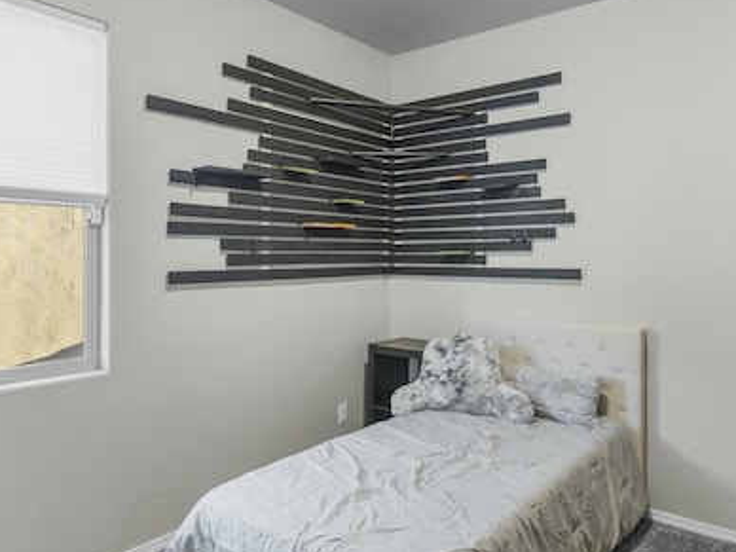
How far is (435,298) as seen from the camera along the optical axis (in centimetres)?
394

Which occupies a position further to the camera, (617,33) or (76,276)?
(617,33)

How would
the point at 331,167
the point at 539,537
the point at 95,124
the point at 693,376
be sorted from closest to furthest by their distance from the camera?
the point at 539,537, the point at 95,124, the point at 693,376, the point at 331,167

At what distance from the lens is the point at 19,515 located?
2326mm

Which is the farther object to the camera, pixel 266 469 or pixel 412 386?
pixel 412 386

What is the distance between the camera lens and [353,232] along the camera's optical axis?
152 inches

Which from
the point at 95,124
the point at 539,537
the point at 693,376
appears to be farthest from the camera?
the point at 693,376

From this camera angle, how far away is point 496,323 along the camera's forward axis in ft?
11.6

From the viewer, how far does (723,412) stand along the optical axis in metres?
2.93

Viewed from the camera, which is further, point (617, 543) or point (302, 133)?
point (302, 133)

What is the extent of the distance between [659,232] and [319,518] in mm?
2214

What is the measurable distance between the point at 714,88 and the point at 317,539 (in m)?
2.72

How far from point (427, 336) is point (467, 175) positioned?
1.08m

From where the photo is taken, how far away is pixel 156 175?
273cm

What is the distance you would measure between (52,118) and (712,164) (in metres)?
2.98

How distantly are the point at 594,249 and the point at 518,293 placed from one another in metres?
0.50

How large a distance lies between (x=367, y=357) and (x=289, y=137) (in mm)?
1507

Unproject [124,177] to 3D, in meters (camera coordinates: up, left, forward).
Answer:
(0.43, 1.06, 2.62)

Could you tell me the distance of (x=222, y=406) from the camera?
121 inches

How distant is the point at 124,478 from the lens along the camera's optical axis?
8.72ft

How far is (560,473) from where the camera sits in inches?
95.2

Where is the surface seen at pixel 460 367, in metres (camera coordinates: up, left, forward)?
(-0.48, -0.49, 3.22)

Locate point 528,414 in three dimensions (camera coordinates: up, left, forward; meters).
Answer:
(-0.68, -0.79, 3.00)
